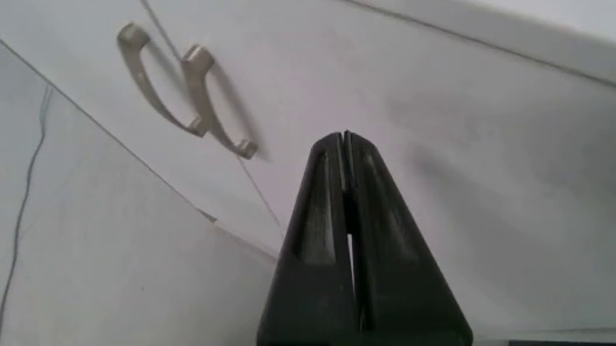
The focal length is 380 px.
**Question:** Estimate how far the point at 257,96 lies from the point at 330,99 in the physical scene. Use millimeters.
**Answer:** 57 millimeters

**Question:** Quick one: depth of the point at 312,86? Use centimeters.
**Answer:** 18.8 centimeters

